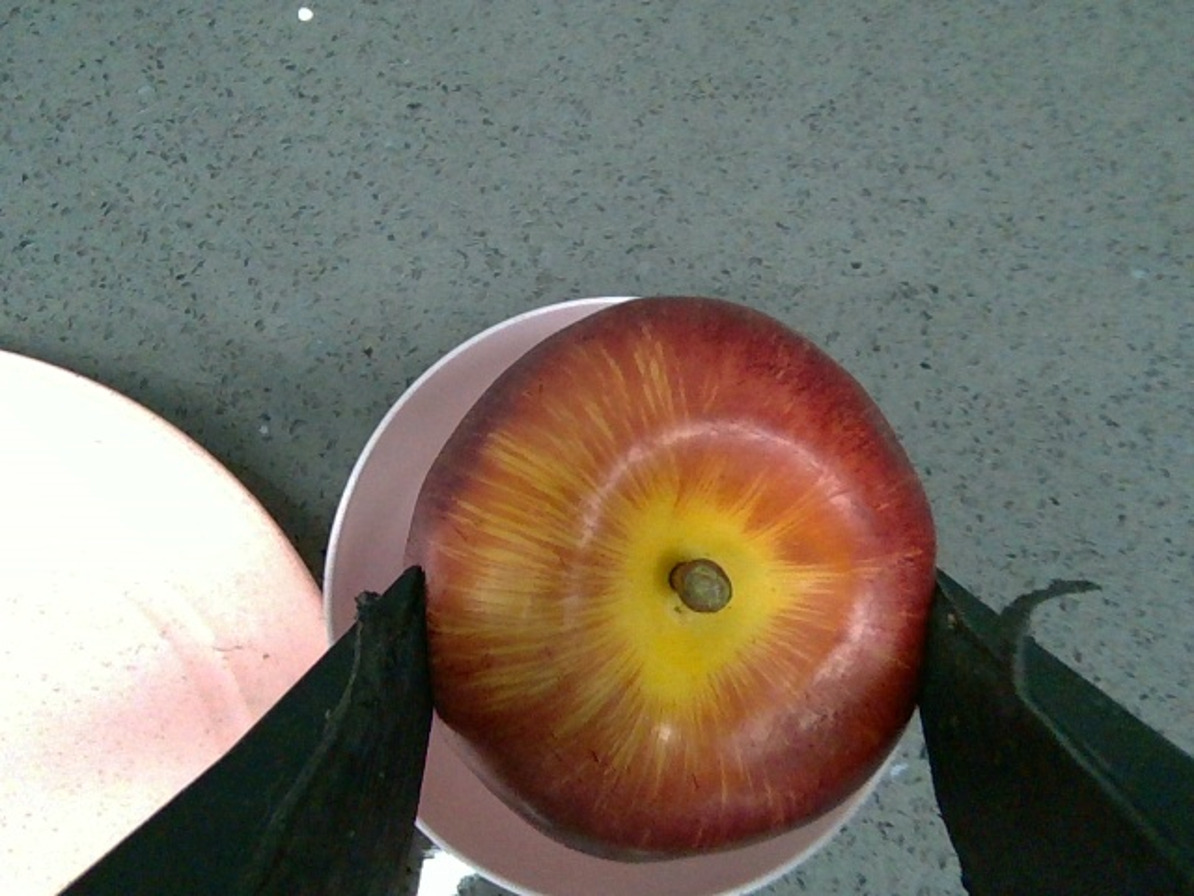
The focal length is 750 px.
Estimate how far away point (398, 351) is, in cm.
20.2
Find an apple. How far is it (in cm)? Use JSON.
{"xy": [674, 542], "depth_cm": 9.0}
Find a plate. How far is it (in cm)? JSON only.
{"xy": [163, 611], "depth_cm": 16.9}
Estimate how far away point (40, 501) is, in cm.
17.0
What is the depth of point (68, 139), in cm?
20.9
